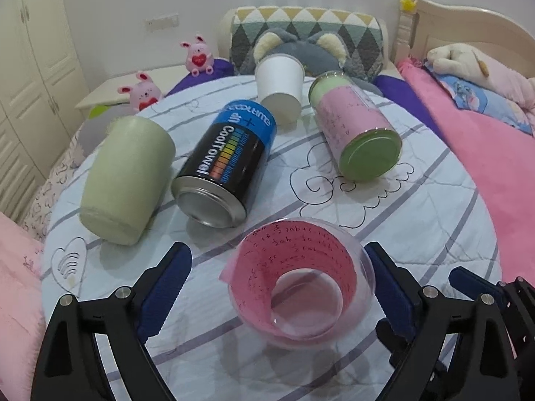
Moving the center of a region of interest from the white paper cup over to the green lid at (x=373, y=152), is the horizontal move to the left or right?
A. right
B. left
A
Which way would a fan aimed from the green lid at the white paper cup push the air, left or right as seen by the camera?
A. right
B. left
B
